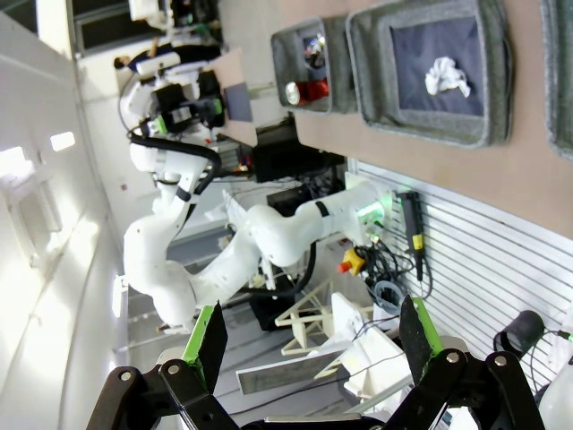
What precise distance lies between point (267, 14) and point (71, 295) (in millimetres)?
3339

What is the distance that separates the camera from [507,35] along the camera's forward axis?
0.313m

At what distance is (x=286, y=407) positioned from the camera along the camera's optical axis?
124.72 inches

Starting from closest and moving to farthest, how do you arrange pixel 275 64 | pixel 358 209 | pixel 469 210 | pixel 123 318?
pixel 469 210, pixel 275 64, pixel 358 209, pixel 123 318

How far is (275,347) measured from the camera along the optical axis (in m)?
3.781

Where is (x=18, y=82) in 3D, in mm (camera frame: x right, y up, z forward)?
(-2680, 1414, 2270)

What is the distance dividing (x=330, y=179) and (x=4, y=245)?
2637 millimetres

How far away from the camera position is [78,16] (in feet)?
14.029

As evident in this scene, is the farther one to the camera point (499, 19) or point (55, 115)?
point (55, 115)

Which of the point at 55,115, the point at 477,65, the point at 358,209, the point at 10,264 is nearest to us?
the point at 477,65

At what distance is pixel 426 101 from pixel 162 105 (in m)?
0.464

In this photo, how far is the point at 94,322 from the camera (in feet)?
9.892

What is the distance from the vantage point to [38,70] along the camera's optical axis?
112.89 inches

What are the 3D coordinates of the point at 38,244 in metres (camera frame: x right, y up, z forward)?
(-2.104, -0.177, 2.251)

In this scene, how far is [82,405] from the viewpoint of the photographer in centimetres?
199.4

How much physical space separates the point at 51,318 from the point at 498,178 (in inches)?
112.26

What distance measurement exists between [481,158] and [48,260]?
3092 mm

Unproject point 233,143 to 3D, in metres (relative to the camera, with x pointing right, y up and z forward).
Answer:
(-0.374, 0.579, 2.328)

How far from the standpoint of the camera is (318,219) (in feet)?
3.015

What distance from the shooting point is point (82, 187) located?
410.5 cm

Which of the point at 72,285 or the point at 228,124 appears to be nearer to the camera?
the point at 228,124

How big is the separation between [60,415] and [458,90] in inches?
104.15
